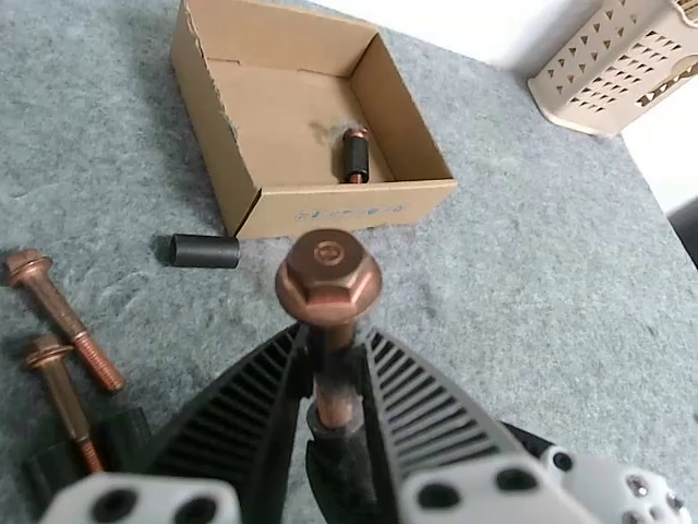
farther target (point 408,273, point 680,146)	point 680,146
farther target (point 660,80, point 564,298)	point 660,80
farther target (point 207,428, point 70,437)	point 70,437
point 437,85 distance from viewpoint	48.3 cm
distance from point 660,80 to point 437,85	24.2 cm
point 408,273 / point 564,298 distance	15.7 cm
